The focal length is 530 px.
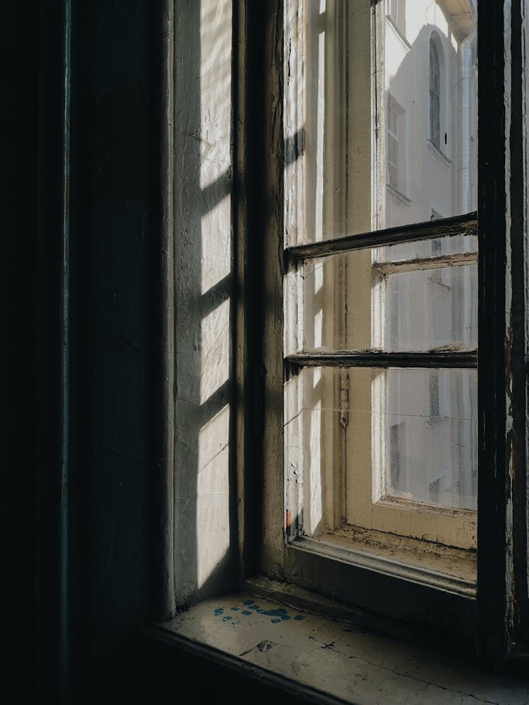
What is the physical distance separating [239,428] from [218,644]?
38 centimetres

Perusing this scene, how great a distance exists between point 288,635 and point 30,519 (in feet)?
1.63

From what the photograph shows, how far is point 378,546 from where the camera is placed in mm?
1001

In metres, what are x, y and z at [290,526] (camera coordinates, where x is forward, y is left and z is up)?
(1.04, -0.05, -0.34)

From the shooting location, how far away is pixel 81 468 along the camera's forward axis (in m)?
0.93

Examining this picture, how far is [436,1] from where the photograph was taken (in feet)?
3.16

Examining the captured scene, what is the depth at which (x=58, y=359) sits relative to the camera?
91cm

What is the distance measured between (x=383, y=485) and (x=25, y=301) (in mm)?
761

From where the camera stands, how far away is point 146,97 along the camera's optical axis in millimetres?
972

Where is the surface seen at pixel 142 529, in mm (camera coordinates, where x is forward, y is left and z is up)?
(955, 220, -320)

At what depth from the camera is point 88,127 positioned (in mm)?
936

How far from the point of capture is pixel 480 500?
2.44 feet

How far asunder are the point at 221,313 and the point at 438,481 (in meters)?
0.52

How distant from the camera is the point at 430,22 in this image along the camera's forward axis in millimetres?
955

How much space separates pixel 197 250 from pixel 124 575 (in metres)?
0.61

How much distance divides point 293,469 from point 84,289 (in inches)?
20.6

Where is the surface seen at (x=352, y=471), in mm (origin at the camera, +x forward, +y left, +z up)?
(1072, -179, -243)

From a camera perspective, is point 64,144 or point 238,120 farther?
point 238,120

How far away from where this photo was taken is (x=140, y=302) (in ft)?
3.15

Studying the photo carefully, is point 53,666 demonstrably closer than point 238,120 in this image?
Yes
